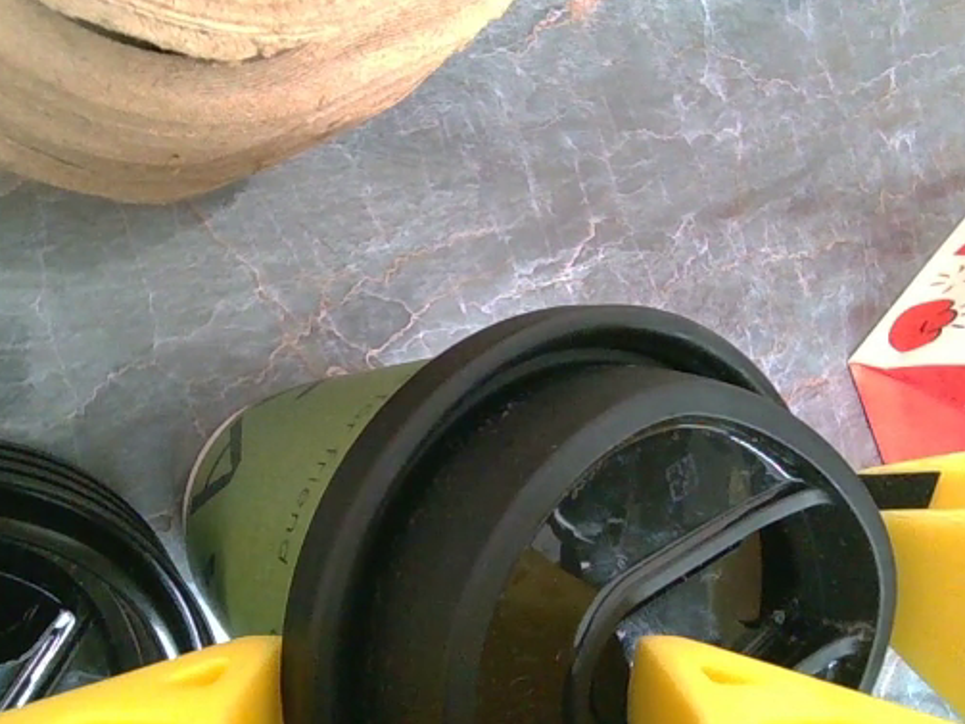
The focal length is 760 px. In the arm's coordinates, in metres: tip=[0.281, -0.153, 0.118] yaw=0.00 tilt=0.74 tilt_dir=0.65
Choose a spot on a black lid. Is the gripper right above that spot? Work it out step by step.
Black lid: pixel (421, 506)
Going straight down, the gripper lands at: (458, 671)
Error right in the picture ≈ -0.005 m
Error up in the picture ≈ 0.021 m
Picture right, in the arm's axes = (cos(yaw), sin(yaw)) = (cos(0.00), sin(0.00)) = (1.000, 0.000)
Picture up, in the arm's axes = (-sin(yaw), cos(yaw)) = (0.000, 1.000)
Move = error right * picture right + error up * picture up = -0.005 * (1.000, 0.000) + 0.021 * (0.000, 1.000) = (-0.005, 0.021) m
New position = tip + move = (0.281, -0.153) + (-0.005, 0.021) = (0.276, -0.132) m
Distance to move = sqrt((-0.005)^2 + 0.021^2) = 0.022 m
Lined up (within 0.02 m)? 0.022 >= 0.02, so no
